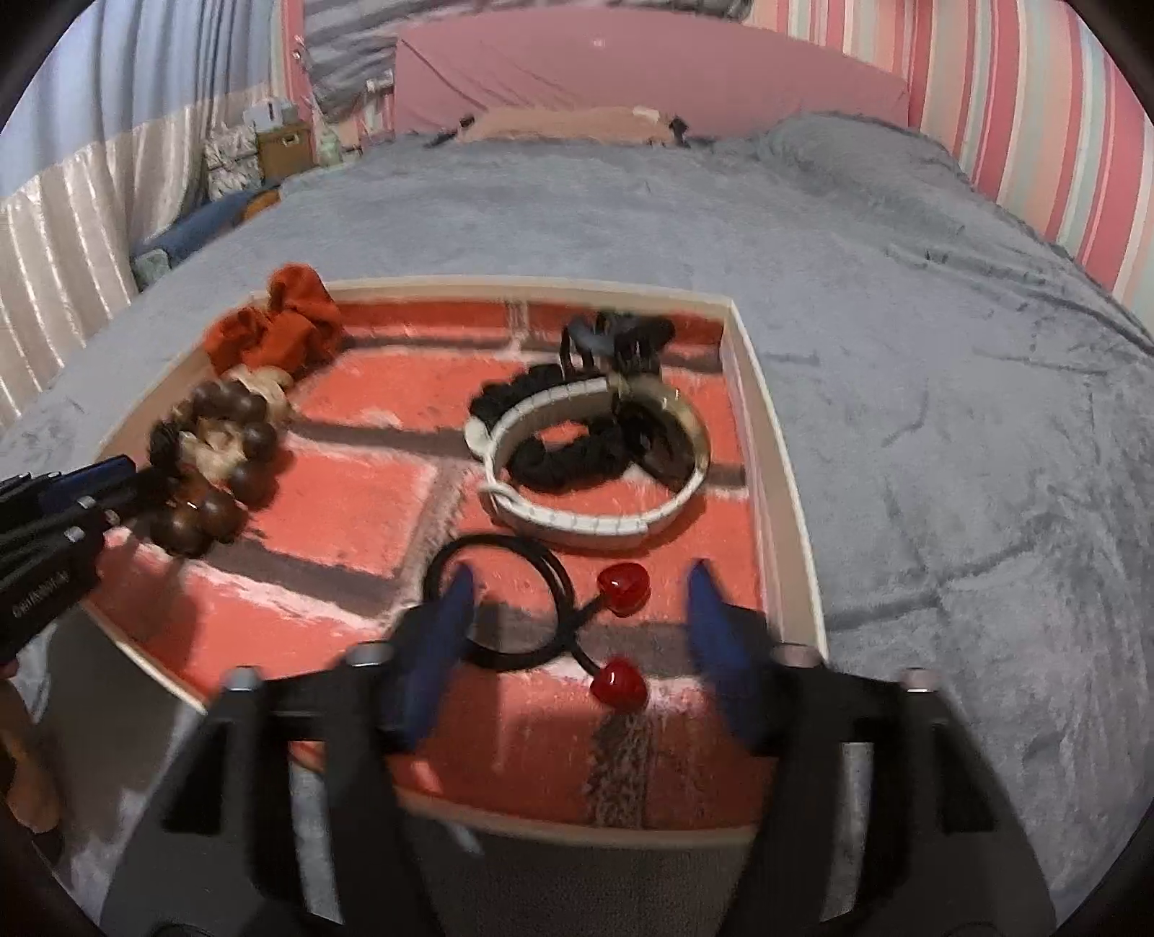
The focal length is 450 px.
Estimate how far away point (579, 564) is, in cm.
14.7
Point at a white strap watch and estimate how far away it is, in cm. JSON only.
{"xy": [586, 398], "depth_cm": 16.0}
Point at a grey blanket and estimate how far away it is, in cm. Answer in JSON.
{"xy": [923, 311], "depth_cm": 32.3}
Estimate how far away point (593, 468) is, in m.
0.161
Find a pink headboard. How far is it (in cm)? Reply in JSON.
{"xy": [719, 96], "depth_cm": 109.4}
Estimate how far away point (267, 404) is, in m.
0.173
